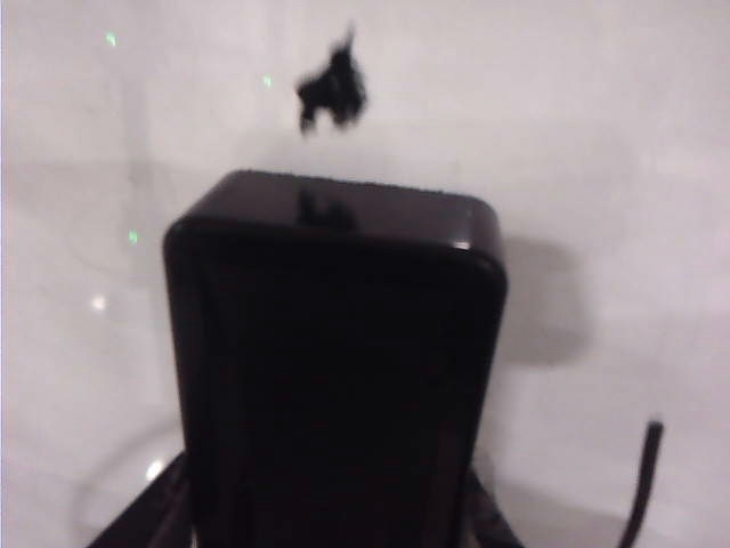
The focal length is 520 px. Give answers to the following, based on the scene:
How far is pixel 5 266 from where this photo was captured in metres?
0.12

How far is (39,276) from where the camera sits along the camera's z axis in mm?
121

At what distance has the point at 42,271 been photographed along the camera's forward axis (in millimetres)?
120

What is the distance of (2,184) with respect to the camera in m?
0.11

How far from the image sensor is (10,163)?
110 millimetres

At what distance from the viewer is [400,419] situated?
0.334ft

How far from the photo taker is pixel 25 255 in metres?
0.12

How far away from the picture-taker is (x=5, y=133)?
107mm

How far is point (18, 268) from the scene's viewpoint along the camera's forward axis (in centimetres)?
12.0
